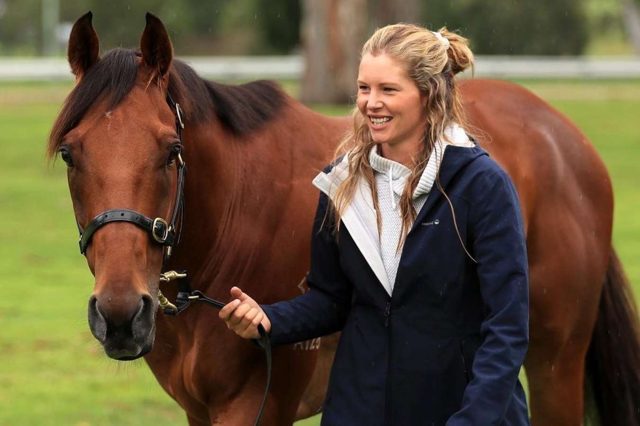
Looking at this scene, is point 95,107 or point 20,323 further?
point 20,323

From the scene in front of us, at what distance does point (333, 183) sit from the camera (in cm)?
326

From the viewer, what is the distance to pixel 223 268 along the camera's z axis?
353cm

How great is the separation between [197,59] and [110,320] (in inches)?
1277

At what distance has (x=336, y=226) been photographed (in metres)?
3.19

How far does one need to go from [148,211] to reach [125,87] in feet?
1.30

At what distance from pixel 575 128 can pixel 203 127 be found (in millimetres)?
2129

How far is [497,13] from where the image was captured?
3550cm

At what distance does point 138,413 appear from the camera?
5.99 meters

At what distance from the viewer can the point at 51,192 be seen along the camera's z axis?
15.0 metres

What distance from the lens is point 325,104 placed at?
22.2m

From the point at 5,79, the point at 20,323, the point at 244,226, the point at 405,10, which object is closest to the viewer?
the point at 244,226

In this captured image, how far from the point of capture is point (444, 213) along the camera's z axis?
298 centimetres

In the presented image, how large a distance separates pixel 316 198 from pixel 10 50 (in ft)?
152

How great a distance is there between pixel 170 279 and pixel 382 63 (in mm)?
957

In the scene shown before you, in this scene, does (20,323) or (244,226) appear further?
(20,323)

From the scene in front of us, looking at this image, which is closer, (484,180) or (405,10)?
(484,180)

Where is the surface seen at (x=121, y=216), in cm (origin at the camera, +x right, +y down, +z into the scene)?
(-55, 1, 280)

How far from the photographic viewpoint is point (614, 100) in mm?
24469

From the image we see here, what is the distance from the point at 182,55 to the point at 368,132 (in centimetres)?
3986

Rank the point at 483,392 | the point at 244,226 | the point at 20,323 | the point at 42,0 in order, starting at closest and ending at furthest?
1. the point at 483,392
2. the point at 244,226
3. the point at 20,323
4. the point at 42,0

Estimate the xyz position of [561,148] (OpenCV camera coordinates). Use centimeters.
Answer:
(109, -29, 457)

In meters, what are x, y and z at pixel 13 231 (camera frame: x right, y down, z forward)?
(-3.71, 0.22, 12.20)
